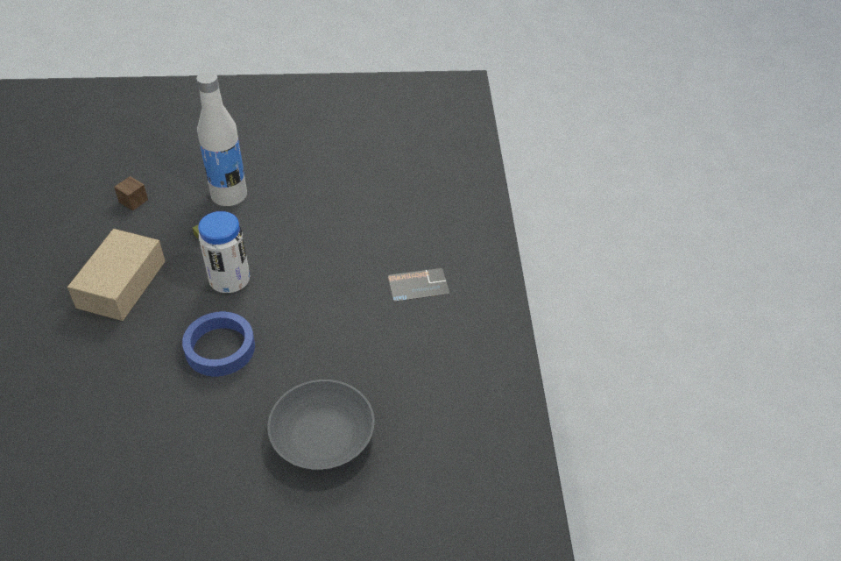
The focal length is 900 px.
1. Check whether the distance from the camera to the jar at [223, 252] is below 0.9 metres. (yes/no)
No
2. Say the depth of the box at [116, 274]. A rough figure will do.
1.3 metres
3. Checking: how far is the bowl at [321, 424] from my camera right now? A rough figure will do.
1.2 metres
